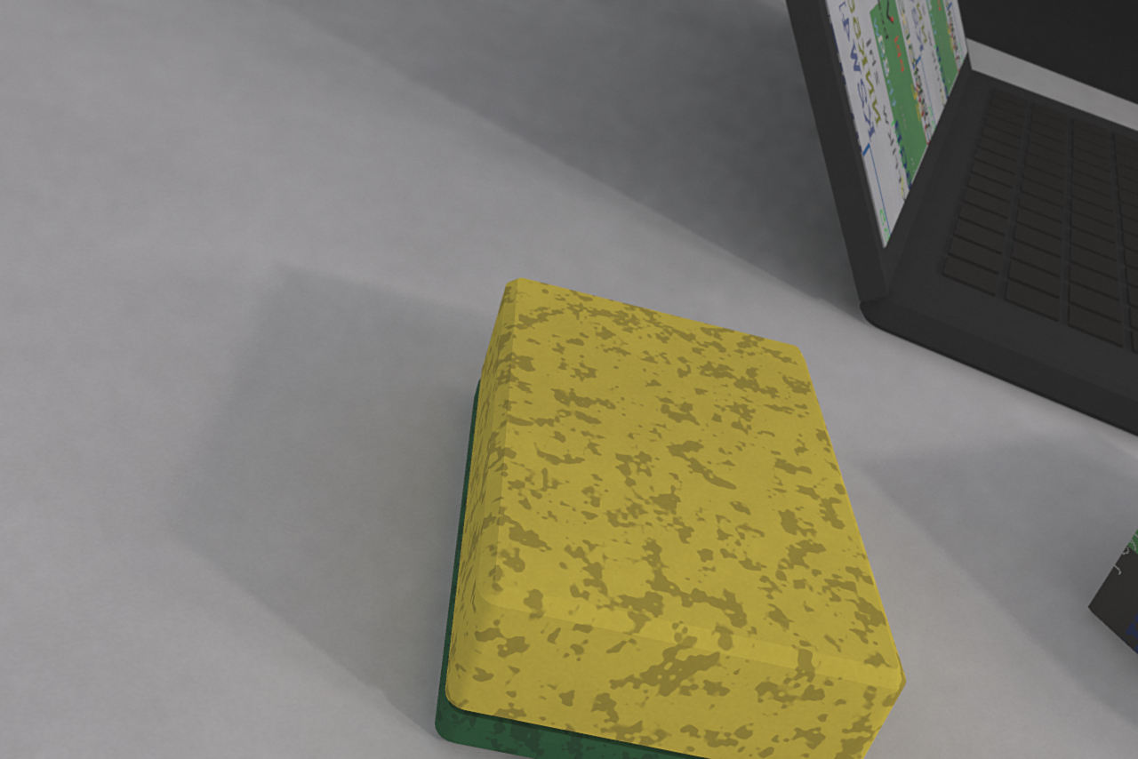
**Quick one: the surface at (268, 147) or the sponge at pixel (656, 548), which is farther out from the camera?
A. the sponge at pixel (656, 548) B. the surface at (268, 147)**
B. the surface at (268, 147)

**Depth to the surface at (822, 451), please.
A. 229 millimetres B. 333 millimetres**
A. 229 millimetres

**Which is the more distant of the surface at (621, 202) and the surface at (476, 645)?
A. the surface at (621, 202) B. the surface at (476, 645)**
A. the surface at (621, 202)

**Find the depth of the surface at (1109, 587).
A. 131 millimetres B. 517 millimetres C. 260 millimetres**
C. 260 millimetres

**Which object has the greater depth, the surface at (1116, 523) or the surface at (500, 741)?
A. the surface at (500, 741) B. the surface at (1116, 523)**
B. the surface at (1116, 523)

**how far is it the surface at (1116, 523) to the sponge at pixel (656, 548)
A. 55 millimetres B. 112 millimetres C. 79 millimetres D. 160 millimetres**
D. 160 millimetres

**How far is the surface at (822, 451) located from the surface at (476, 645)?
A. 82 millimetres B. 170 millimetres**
A. 82 millimetres

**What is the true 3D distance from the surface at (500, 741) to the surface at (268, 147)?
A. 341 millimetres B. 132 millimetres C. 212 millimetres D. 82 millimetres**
C. 212 millimetres

